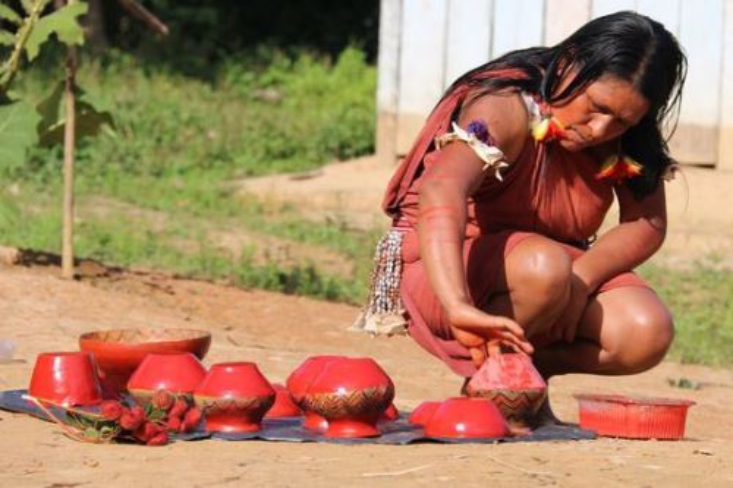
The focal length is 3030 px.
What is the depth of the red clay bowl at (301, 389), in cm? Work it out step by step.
Edges: (328, 355), (309, 430)
Real span ≈ 20.3 cm
Span in pixels = √((328 − 309)² + (430 − 355)²) = 77 px
Distance from the camera = focal length × real span ÷ span in pixels = 3030 × 20.3 ÷ 77 = 798.8 cm
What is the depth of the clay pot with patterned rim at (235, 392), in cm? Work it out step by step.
Edges: (194, 396), (275, 396)
Real span ≈ 20.6 cm
Span in pixels = 275 − 194 = 81 px
Distance from the camera = focal length × real span ÷ span in pixels = 3030 × 20.6 ÷ 81 = 770.6 cm
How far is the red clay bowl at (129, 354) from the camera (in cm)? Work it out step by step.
Edges: (79, 348), (210, 343)
Real span ≈ 37.0 cm
Span in pixels = √((210 − 79)² + (348 − 343)²) = 131 px
Distance from the camera = focal length × real span ÷ span in pixels = 3030 × 37.0 ÷ 131 = 855.8 cm
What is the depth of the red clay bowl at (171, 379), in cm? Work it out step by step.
Edges: (130, 376), (204, 377)
Real span ≈ 19.4 cm
Span in pixels = √((204 − 130)² + (377 − 376)²) = 74 px
Distance from the camera = focal length × real span ÷ span in pixels = 3030 × 19.4 ÷ 74 = 794.4 cm
